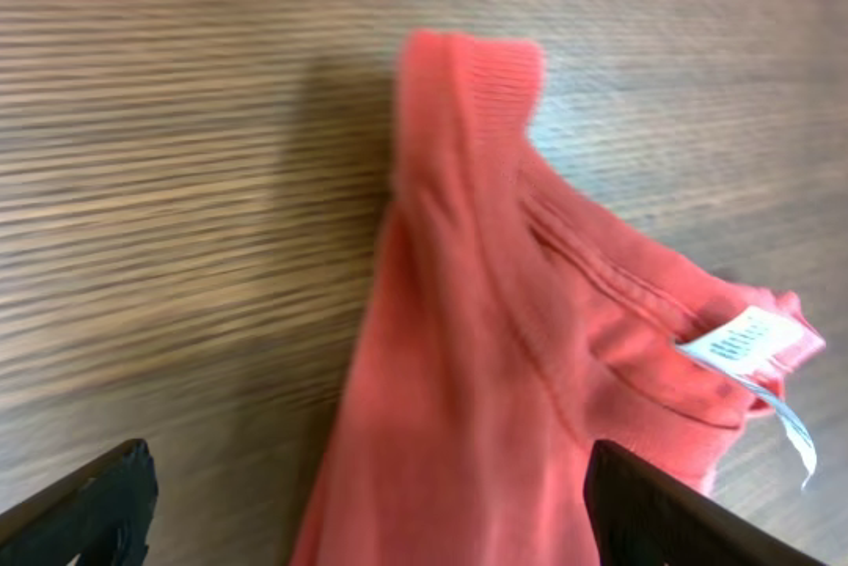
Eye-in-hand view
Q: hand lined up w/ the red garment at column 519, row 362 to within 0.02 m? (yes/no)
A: no
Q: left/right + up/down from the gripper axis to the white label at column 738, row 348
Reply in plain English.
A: Move 0.132 m to the right and 0.028 m down.
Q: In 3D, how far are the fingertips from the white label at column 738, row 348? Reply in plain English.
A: About 0.158 m from the white label at column 738, row 348.
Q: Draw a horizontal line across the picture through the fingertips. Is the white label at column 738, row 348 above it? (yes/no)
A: Yes.
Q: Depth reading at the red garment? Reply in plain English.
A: 0.146 m, roughly.
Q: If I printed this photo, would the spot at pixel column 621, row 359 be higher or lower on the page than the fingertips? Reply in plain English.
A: In the photo, the spot at pixel column 621, row 359 appears higher than the fingertips.
